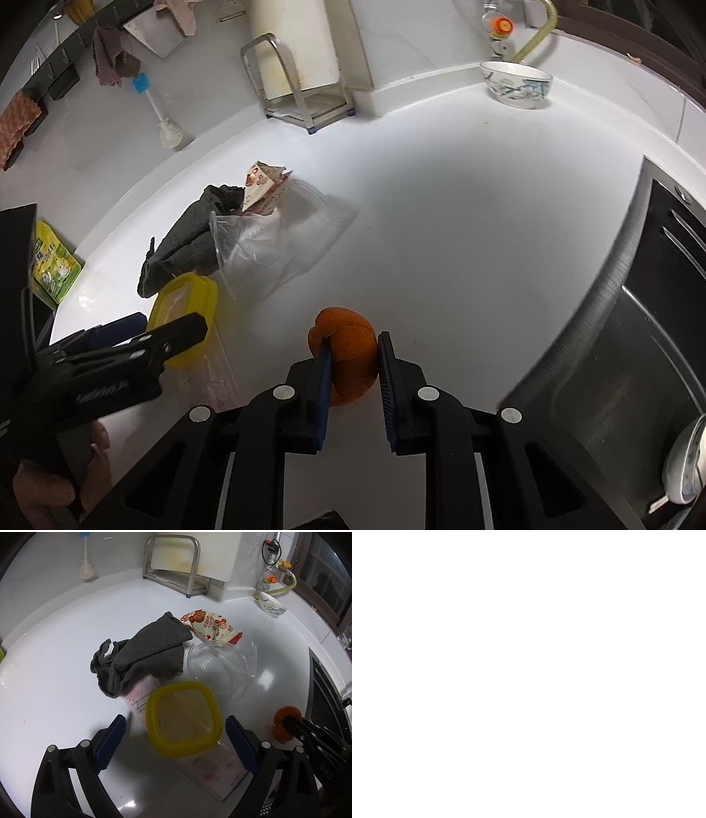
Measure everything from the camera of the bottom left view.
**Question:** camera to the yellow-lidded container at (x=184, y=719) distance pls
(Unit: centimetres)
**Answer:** 13.7 centimetres.

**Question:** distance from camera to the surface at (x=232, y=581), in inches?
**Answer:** 11.8 inches.

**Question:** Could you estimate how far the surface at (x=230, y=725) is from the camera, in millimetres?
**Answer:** 100 millimetres.

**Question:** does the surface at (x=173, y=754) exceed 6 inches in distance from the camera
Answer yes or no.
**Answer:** No.

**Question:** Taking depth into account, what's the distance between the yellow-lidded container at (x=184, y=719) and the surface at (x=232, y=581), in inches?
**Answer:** 15.9 inches.

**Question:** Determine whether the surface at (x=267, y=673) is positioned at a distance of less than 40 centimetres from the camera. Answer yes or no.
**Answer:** Yes.

